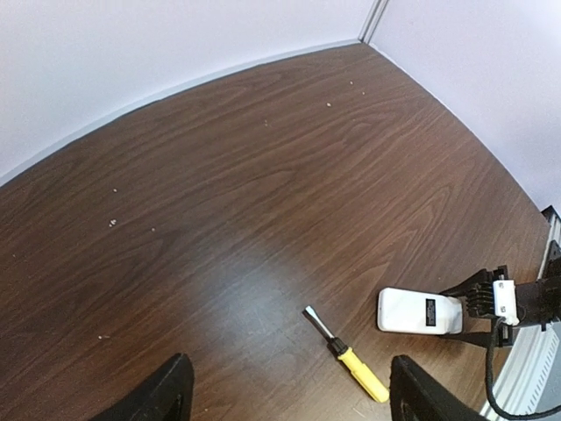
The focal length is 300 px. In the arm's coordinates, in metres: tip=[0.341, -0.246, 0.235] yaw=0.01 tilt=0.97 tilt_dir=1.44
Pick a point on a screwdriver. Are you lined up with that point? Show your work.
Screwdriver: at (344, 353)
Where the gripper would land if lowered vertically: (248, 374)
Error right in the picture ~ 0.104 m
Error up in the picture ~ 0.024 m
Picture right, in the arm's axes = (cos(yaw), sin(yaw)) = (cos(0.01), sin(0.01)) = (1.000, 0.010)
Picture up, in the arm's axes = (-sin(yaw), cos(yaw)) = (-0.010, 1.000)
Move = error right * picture right + error up * picture up = 0.104 * (1.000, 0.010) + 0.024 * (-0.010, 1.000) = (0.104, 0.025) m
Goal = tip + move = (0.341, -0.246) + (0.104, 0.025) = (0.445, -0.221) m
Length of the move = sqrt(0.104**2 + 0.025**2) = 0.107 m
Lined up (within 0.02 m)? 0.107 >= 0.02, so no
